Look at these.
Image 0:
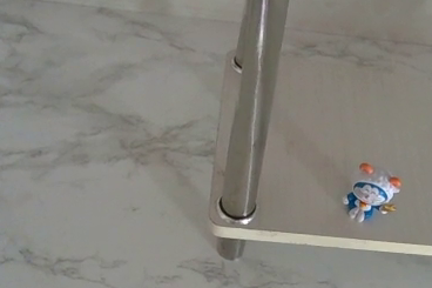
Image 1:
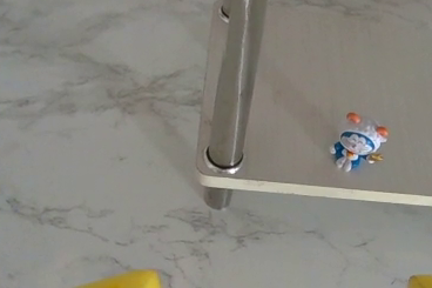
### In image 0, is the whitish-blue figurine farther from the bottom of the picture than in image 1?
no

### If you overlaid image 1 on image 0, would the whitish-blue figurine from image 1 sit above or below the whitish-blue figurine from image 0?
above

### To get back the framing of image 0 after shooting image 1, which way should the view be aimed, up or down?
up

